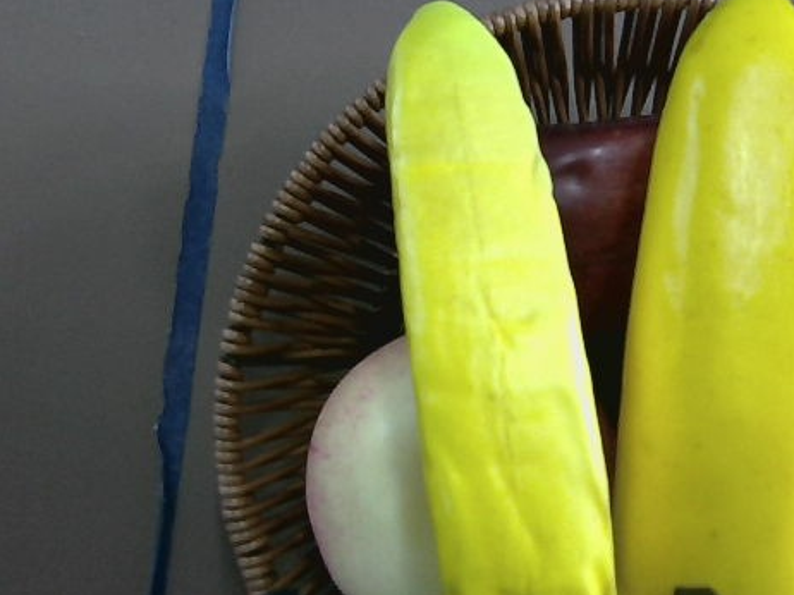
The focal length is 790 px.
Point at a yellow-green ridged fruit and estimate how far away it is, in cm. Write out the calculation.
Location: (507, 423)
Edge pixels: (404, 318), (575, 296)
Apparent size = √((575 − 404)² + (318 − 296)²) = 172 px
Real size ≈ 3.3 cm
Distance from the camera = focal length × real size / apparent size = 790 × 3.3 / 172 = 15.2 cm
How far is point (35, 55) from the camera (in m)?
0.265
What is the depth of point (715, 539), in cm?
14.5
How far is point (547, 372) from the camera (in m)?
0.144
